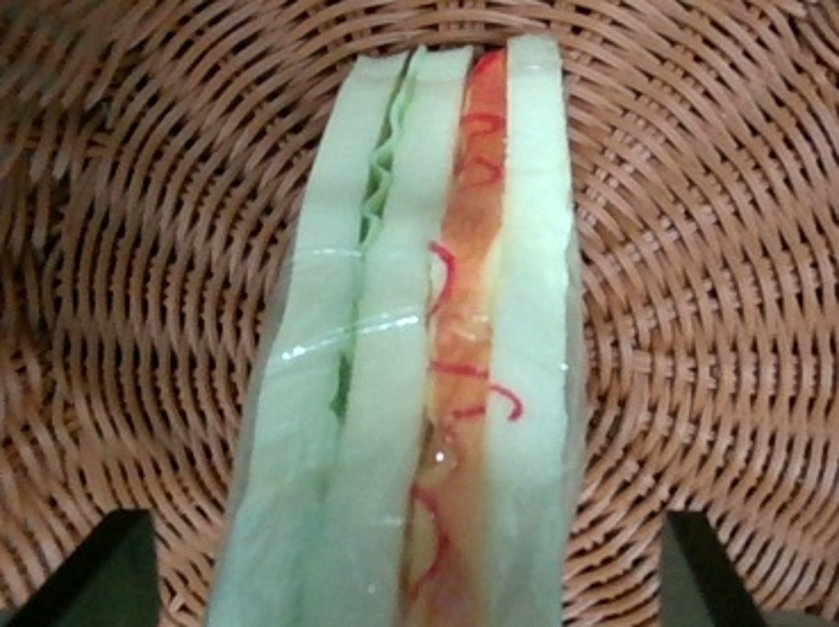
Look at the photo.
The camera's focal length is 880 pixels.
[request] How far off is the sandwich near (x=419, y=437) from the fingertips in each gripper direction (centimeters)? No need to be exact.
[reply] 0 right; 3 up; 3 back
